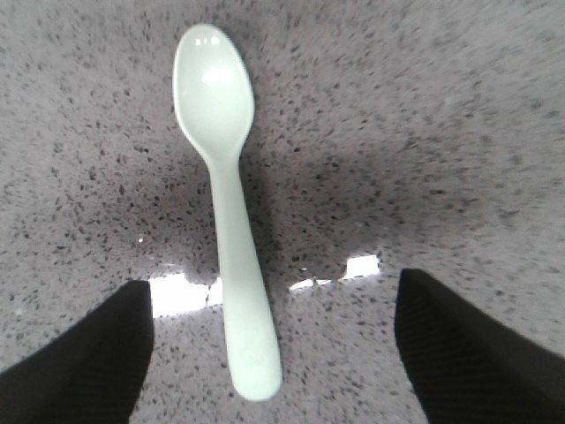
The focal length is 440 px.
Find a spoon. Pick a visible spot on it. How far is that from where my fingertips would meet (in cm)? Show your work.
Where the fingertips would meet: at (271, 303), depth ≈ 12.0 cm
Spoon: at (231, 221), depth ≈ 19.0 cm
Ahead = object depth − fingertip depth = 19.0 − 12.0 = 7.0 cm
Right of the fingertips ≈ -1.7 cm
Down from the fingertips ≈ -1.8 cm
Total distance = √(ahead² + right² + down²) = √(7.0² + (-1.7)² + (-1.8)²) = 7.4 cm
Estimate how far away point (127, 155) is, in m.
0.199
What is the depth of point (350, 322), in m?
0.203
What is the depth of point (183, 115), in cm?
18.8
